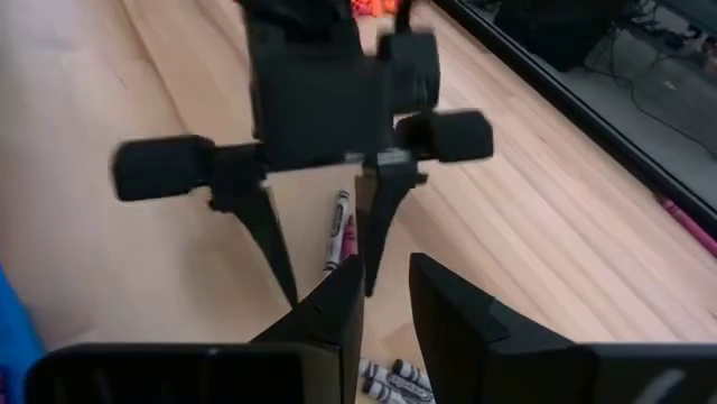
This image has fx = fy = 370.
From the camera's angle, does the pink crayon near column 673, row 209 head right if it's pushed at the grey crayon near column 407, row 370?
no

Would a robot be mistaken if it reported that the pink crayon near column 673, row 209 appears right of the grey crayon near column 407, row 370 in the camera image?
no

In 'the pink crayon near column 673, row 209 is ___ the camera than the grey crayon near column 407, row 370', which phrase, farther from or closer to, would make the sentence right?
farther from

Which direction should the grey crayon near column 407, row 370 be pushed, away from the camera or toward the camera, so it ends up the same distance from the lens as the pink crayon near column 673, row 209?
away from the camera

